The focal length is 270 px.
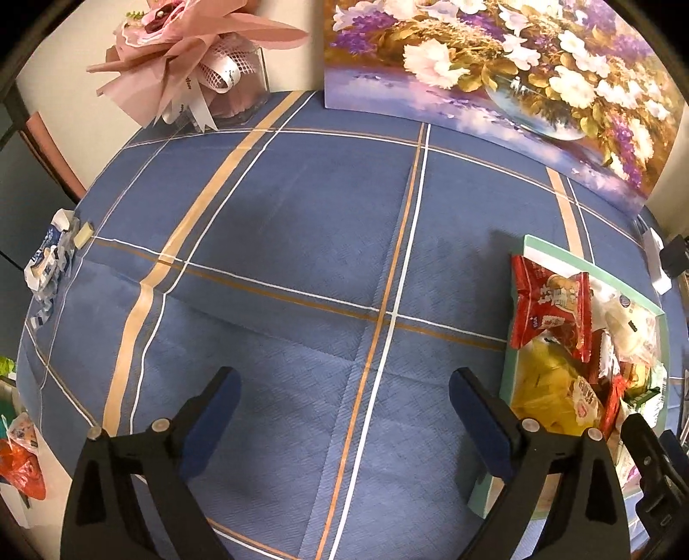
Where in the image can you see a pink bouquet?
(194, 60)

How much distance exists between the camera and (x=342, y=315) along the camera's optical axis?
0.202 metres

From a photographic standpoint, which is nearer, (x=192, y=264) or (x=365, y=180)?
(x=192, y=264)

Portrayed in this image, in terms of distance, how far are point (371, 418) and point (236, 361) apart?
111 mm

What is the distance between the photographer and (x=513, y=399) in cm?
13.8

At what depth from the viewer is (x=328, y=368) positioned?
186 mm

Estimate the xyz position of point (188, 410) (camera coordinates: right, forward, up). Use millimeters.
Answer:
(-52, 72, -39)

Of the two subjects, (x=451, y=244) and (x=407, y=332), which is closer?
(x=407, y=332)

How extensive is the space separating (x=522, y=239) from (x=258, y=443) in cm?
27.3

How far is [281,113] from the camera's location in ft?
1.107

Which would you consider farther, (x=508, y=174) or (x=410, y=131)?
(x=410, y=131)

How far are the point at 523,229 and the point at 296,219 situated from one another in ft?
0.782

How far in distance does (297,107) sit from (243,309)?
0.342m

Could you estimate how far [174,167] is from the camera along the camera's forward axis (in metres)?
0.304

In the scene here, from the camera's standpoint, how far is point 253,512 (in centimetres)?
14.1

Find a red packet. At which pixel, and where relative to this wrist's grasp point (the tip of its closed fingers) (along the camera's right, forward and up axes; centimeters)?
(549, 310), offset (13.8, 0.7, 2.5)

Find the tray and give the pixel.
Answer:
[526, 250]

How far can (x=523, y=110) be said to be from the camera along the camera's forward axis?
23.2cm

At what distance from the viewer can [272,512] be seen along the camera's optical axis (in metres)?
0.141

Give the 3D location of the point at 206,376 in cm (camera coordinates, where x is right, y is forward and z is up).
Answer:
(-11.0, 18.5, -6.5)
